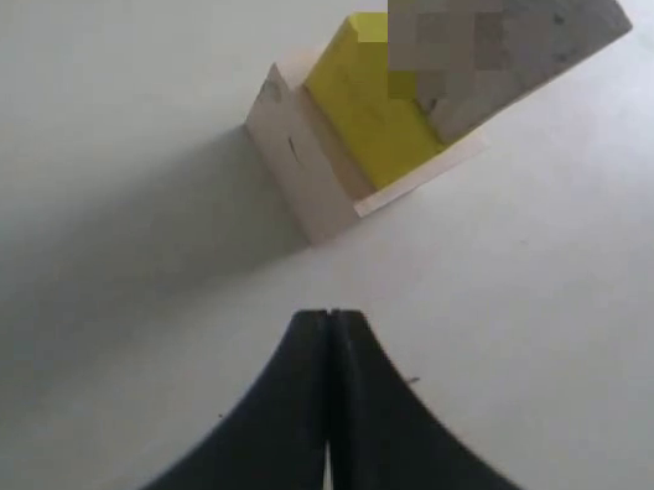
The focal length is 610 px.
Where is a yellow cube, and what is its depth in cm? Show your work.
Location: (387, 134)
Opposite edges: (337, 32), (408, 173)
Span in the image = √((408 - 337)² + (173 - 32)²) = 158 px
Real span ≈ 6.0 cm
Depth = focal length × real span / span in the image = 610 × 6.0 / 158 = 23.2 cm
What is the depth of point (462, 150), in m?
0.285
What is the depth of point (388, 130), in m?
0.235
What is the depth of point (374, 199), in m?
0.270
